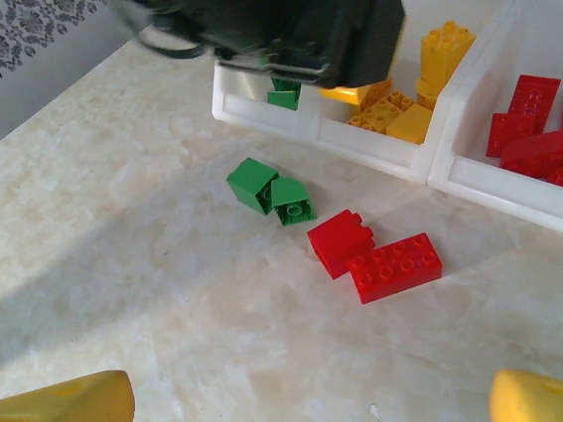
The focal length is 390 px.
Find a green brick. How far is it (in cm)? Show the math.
Location: (251, 179)
Edges: (244, 203), (263, 164)
Span in pixels = sqrt((263 - 244)**2 + (203 - 164)**2) = 43 px
Actual span ~ 4.1 cm
Depth = focal length * actual span / span in pixels = 390 * 4.1 / 43 = 37.2 cm
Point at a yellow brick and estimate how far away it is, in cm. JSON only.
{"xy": [447, 44], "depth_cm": 31.4}
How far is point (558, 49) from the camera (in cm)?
33.3
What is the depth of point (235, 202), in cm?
38.2
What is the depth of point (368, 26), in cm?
17.6
